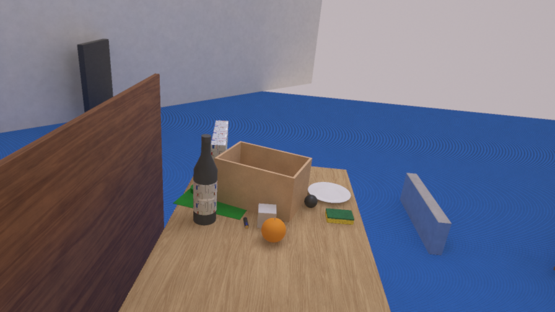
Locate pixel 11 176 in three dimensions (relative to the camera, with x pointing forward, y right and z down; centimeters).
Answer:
(77.6, -54.5, 4.3)

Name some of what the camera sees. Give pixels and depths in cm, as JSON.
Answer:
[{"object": "bottle", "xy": [205, 185], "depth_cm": 118.8}, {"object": "sponge", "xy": [339, 216], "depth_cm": 133.1}, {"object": "plate", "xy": [329, 192], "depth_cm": 153.6}, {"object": "block", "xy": [266, 213], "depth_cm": 123.8}]

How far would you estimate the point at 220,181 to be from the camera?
1357mm

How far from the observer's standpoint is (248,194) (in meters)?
1.33

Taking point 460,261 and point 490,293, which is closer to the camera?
point 490,293

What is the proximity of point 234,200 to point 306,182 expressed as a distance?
0.27 metres

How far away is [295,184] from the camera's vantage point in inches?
50.00

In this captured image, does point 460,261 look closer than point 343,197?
No

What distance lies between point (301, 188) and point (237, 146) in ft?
1.01

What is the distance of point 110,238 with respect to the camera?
50.93 inches

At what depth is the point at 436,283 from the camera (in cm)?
210.7

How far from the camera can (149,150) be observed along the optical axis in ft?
5.26

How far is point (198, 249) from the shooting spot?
44.52 inches

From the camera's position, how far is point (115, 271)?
53.74 inches

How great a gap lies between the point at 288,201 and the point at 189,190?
0.41 m

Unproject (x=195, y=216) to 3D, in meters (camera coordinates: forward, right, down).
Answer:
(1.245, -0.270, 0.200)

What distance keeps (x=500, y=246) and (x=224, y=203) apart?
205.4 cm

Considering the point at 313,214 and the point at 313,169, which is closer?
the point at 313,214
